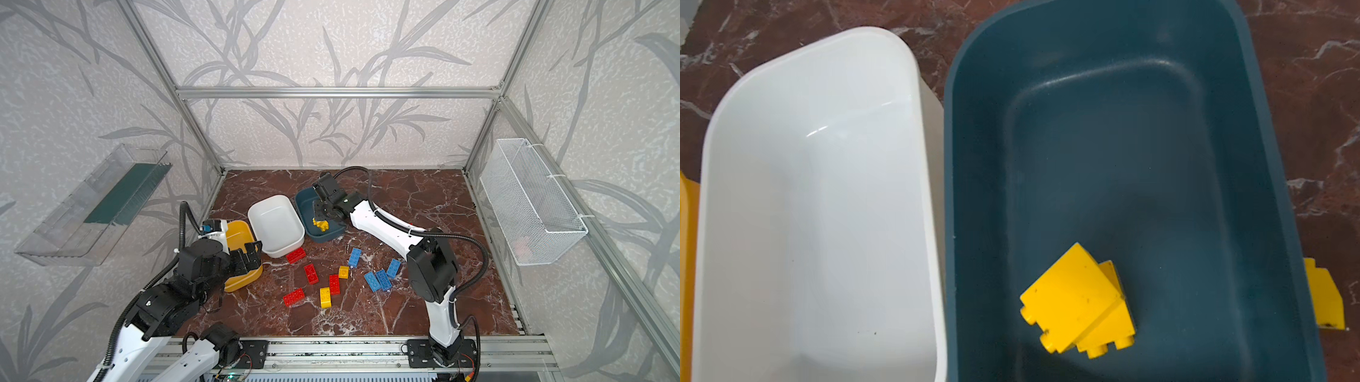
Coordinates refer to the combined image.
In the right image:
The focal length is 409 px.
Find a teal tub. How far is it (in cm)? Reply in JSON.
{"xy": [1108, 126], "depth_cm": 27.5}
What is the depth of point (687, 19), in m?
0.47
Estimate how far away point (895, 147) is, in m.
0.32
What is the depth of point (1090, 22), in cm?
25.0
